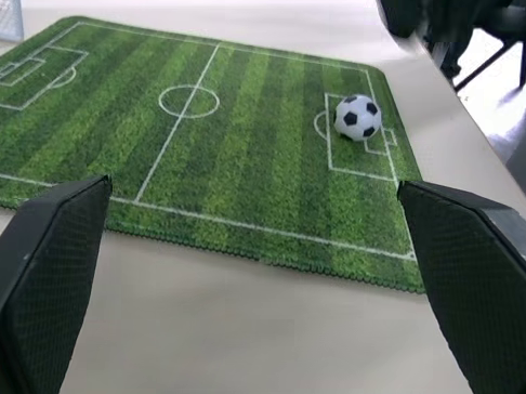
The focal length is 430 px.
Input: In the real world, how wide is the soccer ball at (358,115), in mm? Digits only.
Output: 23
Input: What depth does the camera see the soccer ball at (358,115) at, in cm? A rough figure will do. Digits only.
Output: 21
